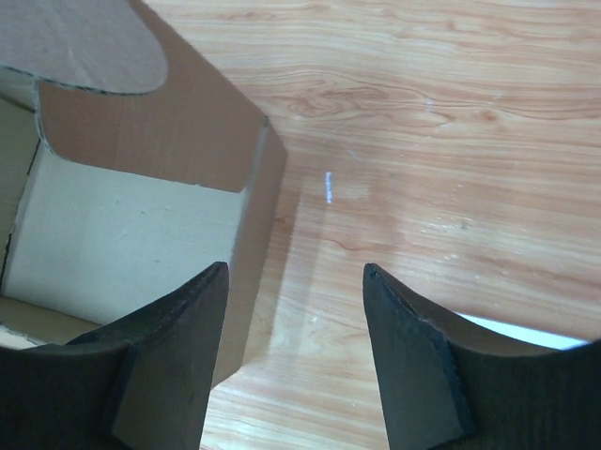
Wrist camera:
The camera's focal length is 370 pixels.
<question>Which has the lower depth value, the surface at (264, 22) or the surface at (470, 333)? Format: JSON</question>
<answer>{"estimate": "surface at (470, 333)"}</answer>
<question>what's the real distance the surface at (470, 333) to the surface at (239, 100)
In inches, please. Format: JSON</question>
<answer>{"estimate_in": 7.0}</answer>
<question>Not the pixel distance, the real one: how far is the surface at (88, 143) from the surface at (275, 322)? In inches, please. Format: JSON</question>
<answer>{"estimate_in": 8.5}</answer>
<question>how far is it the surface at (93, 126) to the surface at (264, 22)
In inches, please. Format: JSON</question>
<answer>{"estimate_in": 10.6}</answer>
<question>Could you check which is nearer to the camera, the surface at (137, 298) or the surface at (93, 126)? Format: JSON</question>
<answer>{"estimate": "surface at (93, 126)"}</answer>
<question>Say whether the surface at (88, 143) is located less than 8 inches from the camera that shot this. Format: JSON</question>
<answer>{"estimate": true}</answer>
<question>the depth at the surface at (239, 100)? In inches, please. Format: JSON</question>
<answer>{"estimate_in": 8.3}</answer>
